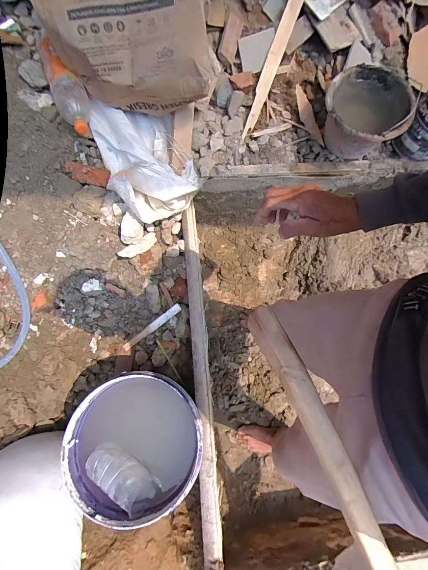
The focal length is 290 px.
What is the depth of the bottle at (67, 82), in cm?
72.9
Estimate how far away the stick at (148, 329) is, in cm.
95.4
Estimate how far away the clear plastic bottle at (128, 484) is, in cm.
65.8
